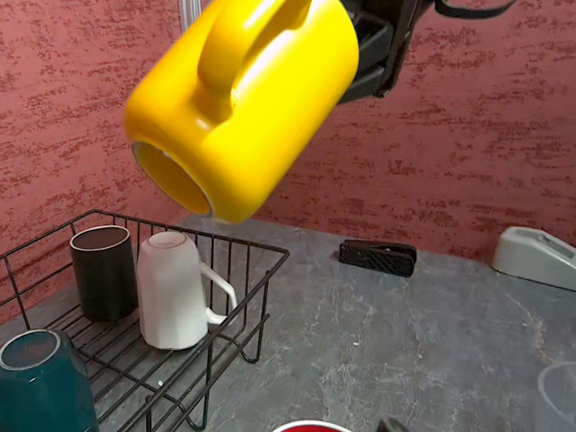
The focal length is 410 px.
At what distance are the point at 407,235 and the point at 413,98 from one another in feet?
0.739

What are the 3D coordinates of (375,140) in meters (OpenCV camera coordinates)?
(0.141, -0.125, 0.801)

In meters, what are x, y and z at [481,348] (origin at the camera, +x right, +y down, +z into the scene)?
(0.200, 0.136, 0.541)

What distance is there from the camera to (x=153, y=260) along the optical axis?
0.436m

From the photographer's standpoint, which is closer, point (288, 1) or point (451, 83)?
point (288, 1)

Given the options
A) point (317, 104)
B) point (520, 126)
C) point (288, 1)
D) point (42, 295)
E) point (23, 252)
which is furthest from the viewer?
point (520, 126)

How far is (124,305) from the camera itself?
511mm

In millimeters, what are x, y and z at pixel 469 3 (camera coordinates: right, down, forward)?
(243, -283, 683)

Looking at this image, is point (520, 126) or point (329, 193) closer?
point (520, 126)

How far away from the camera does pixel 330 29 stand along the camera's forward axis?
19.4 cm

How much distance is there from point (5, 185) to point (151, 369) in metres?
0.342

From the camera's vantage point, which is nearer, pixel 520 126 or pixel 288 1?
pixel 288 1

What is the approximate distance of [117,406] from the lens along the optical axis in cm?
41.5

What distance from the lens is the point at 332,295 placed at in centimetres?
62.8

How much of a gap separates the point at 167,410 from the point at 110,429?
0.204ft

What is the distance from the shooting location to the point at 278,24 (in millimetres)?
177

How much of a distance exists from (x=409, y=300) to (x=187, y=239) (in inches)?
12.48

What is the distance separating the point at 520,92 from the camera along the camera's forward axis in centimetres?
69.8

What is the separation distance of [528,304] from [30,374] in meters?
0.588

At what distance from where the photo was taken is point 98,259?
18.57 inches

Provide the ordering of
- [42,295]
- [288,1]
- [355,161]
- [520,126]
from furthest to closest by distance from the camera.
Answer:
[355,161], [520,126], [42,295], [288,1]

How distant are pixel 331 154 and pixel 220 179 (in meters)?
0.685

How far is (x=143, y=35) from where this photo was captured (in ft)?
2.454
